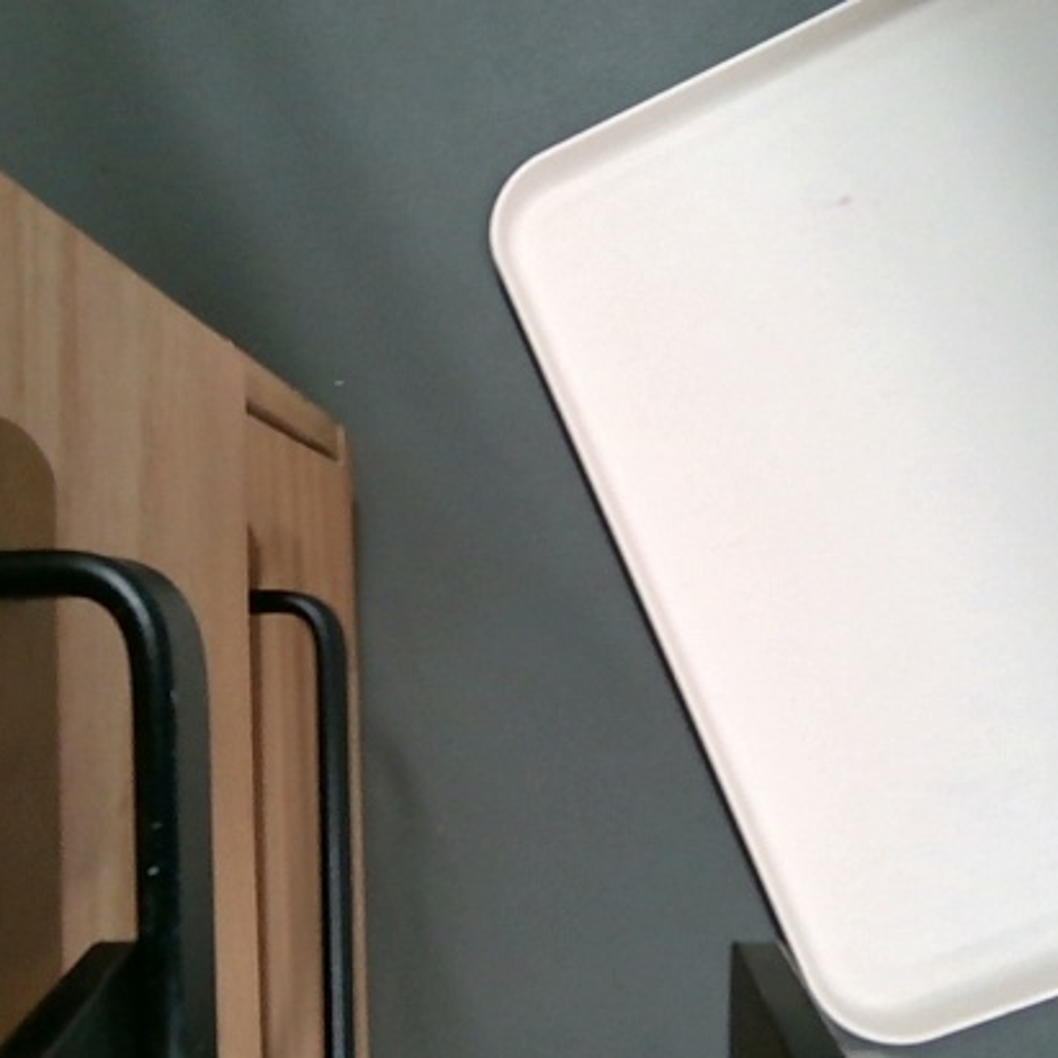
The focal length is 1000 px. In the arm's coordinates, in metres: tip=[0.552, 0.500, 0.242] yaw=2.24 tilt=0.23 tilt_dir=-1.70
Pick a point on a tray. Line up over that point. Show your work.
Tray: pixel (909, 315)
Going straight down, the gripper lands at: (573, 765)
Error right in the picture ~ 0.141 m
Error up in the picture ~ 0.179 m
Picture right, in the arm's axes = (cos(yaw), sin(yaw)) = (cos(2.24), sin(2.24)) = (-0.620, 0.784)
Picture up, in the arm's axes = (-sin(yaw), cos(yaw)) = (-0.784, -0.620)
Move = error right * picture right + error up * picture up = 0.141 * (-0.620, 0.784) + 0.179 * (-0.784, -0.620) = (-0.228, 0.000) m
New position = tip + move = (0.552, 0.500) + (-0.228, 0.000) = (0.324, 0.500) m
Length of the move = sqrt((-0.228)**2 + 0.000**2) = 0.228 m
Lined up already (within 0.02 m)? 0.228 >= 0.02, so no
